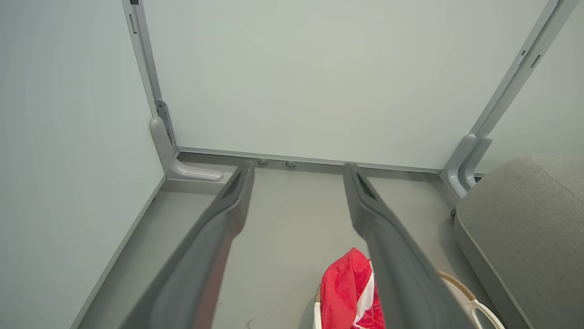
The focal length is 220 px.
The camera's distance to the basket garment at [349, 293] comes out to 36 centimeters.
The picture puts the point at [204, 137] at a depth of 70 centimeters.
The point at [128, 49] has a depth from the camera of 41 centimeters.
Along the camera's viewing axis, the point at [372, 160] is 78 centimeters out.
Relative to the camera, the point at [258, 90] is deeper than the point at [105, 290] by 19 centimeters.
